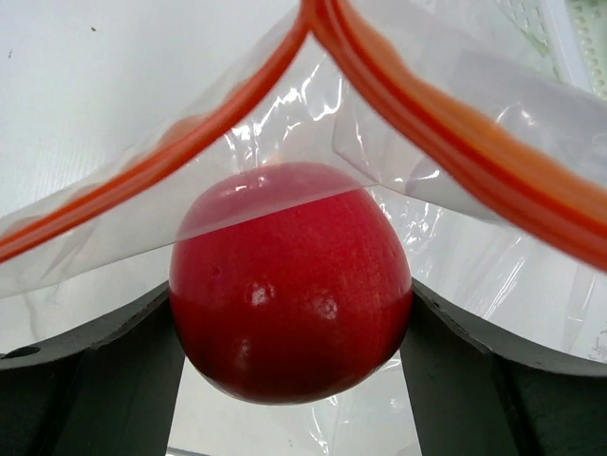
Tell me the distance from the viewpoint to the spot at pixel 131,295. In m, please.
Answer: The camera sees the spot at pixel 131,295 at a depth of 0.297 meters.
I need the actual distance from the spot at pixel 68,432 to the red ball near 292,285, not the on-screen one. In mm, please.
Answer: A straight line from the spot at pixel 68,432 to the red ball near 292,285 would be 54 millimeters long.
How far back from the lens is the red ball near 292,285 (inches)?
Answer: The depth of the red ball near 292,285 is 3.7 inches.
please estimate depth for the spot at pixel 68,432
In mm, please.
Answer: The spot at pixel 68,432 appears at a camera distance of 67 millimeters.
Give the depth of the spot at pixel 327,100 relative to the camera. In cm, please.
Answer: Measured from the camera, the spot at pixel 327,100 is 30.5 centimeters away.
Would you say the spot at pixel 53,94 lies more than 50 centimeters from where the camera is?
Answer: no
